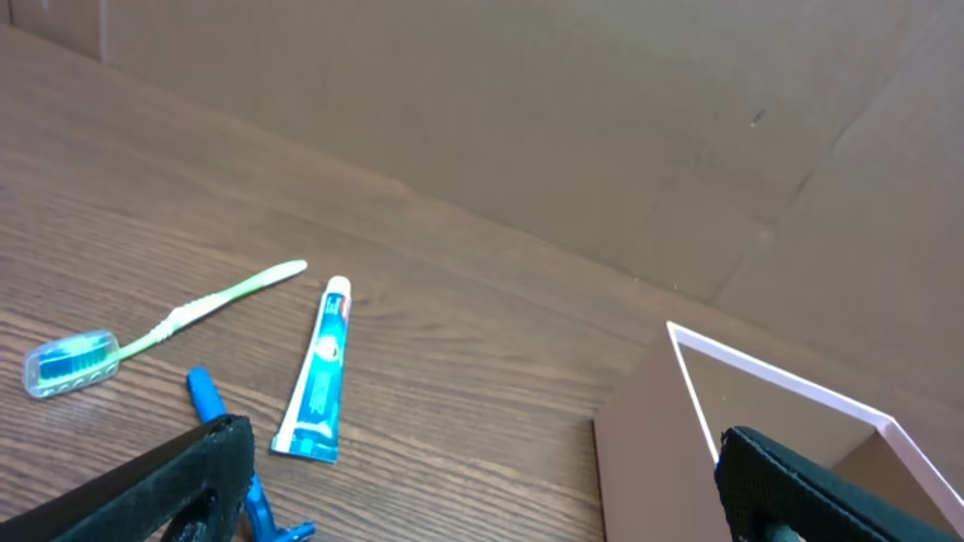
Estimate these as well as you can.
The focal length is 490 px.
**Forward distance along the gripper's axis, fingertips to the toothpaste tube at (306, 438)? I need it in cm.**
12.2 centimetres or so.

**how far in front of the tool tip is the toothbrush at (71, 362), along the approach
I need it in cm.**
It's 11.9 centimetres.

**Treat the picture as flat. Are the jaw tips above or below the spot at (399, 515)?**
The jaw tips appear above the spot at (399, 515) in the picture.

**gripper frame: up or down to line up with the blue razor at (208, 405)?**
For pointing at the blue razor at (208, 405), the required vertical shift in gripper coordinates is down.

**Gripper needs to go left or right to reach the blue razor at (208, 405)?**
Looks like left.

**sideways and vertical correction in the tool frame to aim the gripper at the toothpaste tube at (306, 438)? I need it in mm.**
Go 93 millimetres to the left and 121 millimetres down.

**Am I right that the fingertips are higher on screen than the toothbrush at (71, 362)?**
No.

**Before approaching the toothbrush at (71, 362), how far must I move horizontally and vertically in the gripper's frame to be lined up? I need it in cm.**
Aligning the claw with the toothbrush at (71, 362) in the gripper frame takes 19.8 centimetres to the left and 7.0 centimetres down.

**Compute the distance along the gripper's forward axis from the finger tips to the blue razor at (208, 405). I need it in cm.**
Estimated 12.2 centimetres.

